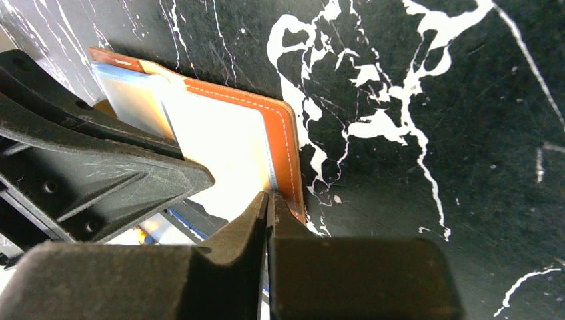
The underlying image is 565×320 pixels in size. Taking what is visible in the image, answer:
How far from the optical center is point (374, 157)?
9.6 cm

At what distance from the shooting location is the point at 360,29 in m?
0.073

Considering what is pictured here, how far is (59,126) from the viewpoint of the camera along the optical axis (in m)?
0.140

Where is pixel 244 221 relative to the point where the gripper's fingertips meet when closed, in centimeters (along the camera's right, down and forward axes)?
(-0.5, 0.2, -5.1)

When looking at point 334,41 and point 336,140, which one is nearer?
point 334,41

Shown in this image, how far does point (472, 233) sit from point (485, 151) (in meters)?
0.032

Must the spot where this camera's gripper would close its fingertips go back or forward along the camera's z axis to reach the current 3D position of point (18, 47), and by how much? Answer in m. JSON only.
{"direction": "forward", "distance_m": 0.201}

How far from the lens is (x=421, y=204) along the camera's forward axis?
0.096 meters

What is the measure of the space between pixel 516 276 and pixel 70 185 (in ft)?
0.642

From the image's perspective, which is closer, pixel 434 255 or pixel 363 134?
pixel 434 255

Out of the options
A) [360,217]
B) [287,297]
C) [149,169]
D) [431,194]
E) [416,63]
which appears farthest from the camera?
[149,169]

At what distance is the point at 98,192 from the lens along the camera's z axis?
0.153 m

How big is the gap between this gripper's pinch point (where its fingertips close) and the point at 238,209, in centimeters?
3.6

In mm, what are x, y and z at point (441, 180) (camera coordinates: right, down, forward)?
(47, 5, 85)

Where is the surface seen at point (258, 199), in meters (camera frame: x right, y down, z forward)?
(-0.011, 0.016, 0.127)

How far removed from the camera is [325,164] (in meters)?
0.115

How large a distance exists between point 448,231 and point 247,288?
72mm

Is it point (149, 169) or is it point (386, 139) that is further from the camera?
point (149, 169)

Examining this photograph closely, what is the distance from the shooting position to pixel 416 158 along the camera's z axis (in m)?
0.086

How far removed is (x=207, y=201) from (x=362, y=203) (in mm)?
113

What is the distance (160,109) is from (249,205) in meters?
0.080

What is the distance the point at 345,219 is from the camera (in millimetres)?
130

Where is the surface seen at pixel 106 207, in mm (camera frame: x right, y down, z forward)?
(-99, 25, 161)

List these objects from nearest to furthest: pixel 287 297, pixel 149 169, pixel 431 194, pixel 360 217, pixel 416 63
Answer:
pixel 287 297, pixel 416 63, pixel 431 194, pixel 360 217, pixel 149 169

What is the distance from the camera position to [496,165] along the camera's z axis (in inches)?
2.83

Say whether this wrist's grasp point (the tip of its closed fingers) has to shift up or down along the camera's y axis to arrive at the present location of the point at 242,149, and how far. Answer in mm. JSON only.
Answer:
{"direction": "up", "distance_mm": 24}

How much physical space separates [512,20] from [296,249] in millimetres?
59
